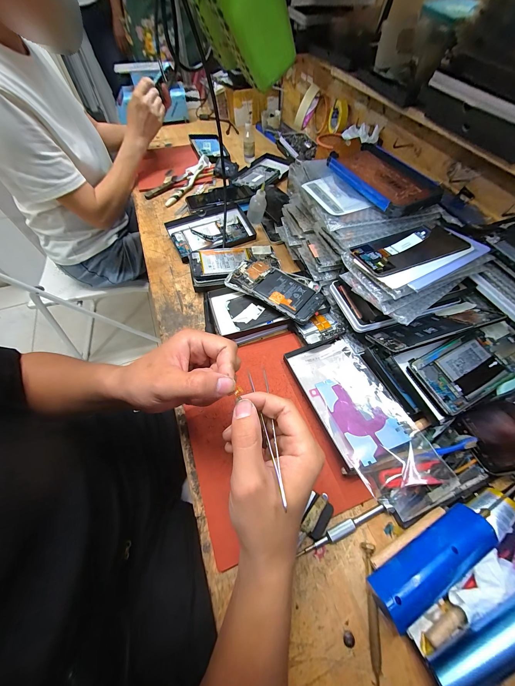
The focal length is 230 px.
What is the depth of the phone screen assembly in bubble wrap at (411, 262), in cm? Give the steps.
Edges: (370, 280), (484, 244)
Physical span: about 16.4 cm
Span in the image = sqrt((484 - 370)^2 + (280 - 244)^2) = 120 px
Distance from the camera = focal length * physical span / span in the image = 230 * 16.4 / 120 = 31.4 cm
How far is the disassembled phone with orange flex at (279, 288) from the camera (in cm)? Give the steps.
Edges: (236, 268), (318, 310)
Physical span: about 15.9 cm
Span in the image = sqrt((318 - 236)^2 + (310 - 268)^2) = 92 px
Distance from the camera = focal length * physical span / span in the image = 230 * 15.9 / 92 = 39.8 cm
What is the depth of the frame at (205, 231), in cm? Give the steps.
Edges: (173, 244), (247, 218)
Physical span: about 17.7 cm
Span in the image = sqrt((247 - 173)^2 + (244 - 218)^2) = 78 px
Distance from the camera = focal length * physical span / span in the image = 230 * 17.7 / 78 = 52.2 cm
